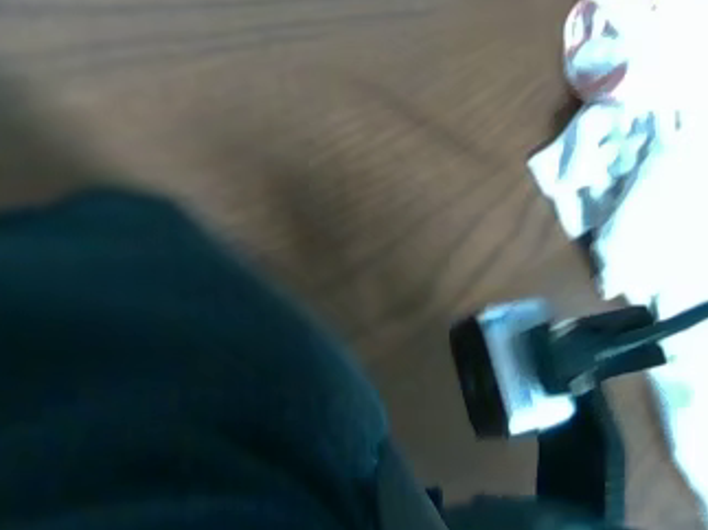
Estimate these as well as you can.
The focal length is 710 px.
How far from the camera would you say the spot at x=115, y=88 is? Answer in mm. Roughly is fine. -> Roughly 348 mm
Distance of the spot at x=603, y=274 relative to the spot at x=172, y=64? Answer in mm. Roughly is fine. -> Roughly 323 mm
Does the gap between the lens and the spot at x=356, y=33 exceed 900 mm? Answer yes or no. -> No
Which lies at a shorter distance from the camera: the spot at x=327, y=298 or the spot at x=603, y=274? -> The spot at x=327, y=298
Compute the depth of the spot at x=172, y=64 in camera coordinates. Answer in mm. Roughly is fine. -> Roughly 371 mm
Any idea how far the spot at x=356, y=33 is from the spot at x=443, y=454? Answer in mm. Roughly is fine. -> Roughly 264 mm
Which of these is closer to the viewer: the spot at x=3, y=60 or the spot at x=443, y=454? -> The spot at x=3, y=60
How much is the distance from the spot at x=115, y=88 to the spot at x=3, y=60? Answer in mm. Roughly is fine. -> Roughly 53 mm
